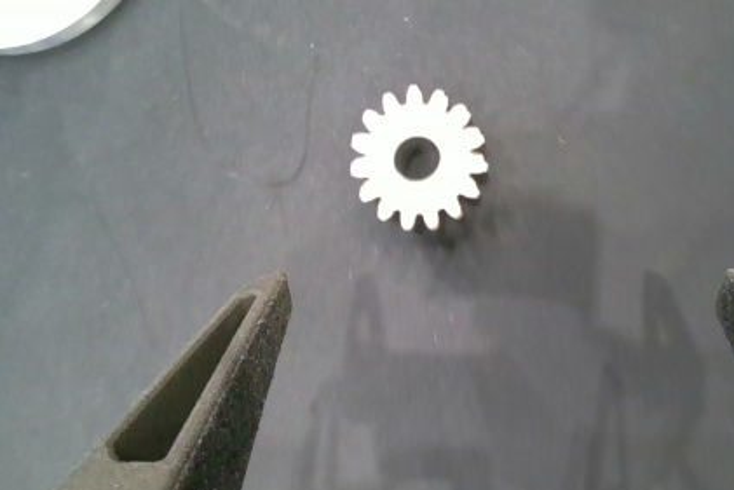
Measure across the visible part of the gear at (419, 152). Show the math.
Actual size ≈ 3.8 cm
Opposite edges: (419, 89), (419, 215)
Apparent size = 215 − 89 = 126 px
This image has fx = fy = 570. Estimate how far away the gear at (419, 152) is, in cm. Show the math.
Depth = focal length × actual size / apparent size = 570 × 3.8 / 126 = 17.2 cm
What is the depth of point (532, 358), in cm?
20.5
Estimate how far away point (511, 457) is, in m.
0.212
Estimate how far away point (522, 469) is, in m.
0.213
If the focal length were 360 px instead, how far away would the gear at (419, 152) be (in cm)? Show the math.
Depth = focal length × actual size / apparent size = 360 × 3.8 / 126 = 10.9 cm
